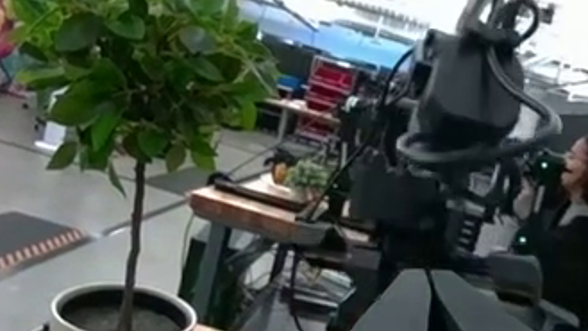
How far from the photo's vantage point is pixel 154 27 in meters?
0.469

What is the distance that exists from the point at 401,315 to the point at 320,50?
5555 mm

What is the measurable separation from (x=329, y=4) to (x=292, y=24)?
397 millimetres

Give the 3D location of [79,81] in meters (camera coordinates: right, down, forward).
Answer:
(-0.161, -0.063, 0.476)

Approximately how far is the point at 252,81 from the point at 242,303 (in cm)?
207.4

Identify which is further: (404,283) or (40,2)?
(40,2)

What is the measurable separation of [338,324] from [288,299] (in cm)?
203.1

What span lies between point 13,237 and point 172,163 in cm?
333.7

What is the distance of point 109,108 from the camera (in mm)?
480

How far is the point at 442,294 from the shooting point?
0.287 feet

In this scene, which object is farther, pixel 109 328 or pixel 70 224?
pixel 70 224

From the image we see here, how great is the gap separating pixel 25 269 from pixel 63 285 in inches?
9.50

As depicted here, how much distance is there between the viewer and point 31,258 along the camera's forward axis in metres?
3.291

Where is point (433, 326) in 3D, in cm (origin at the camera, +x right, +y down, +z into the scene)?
(2.1, 2.4, 8.3)

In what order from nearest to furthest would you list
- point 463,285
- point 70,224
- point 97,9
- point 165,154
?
point 463,285 → point 97,9 → point 165,154 → point 70,224

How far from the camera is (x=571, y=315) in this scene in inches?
69.38

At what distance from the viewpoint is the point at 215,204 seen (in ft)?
5.995

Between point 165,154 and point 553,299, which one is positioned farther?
point 553,299

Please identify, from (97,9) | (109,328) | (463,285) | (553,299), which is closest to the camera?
(463,285)

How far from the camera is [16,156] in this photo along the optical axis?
5.227 metres

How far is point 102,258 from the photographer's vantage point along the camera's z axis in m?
3.505

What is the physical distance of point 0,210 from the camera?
389.5cm

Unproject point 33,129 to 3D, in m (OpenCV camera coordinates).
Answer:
(-2.465, -0.330, 6.016)
